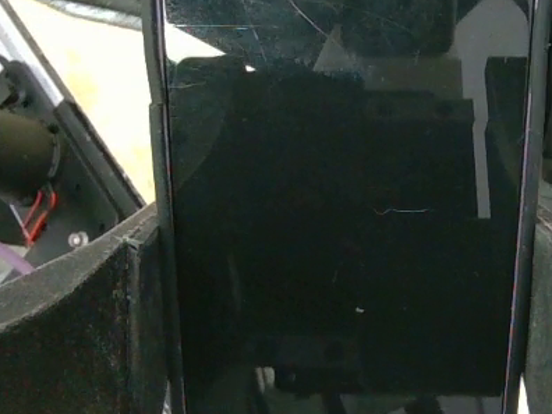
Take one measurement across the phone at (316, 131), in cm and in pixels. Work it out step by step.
True size ≈ 7.1 cm
Edge pixels: (155, 131), (540, 131)
Apparent size = 540 - 155 = 385 px
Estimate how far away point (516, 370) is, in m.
0.122
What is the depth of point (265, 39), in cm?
10.8
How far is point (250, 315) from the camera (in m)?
0.121
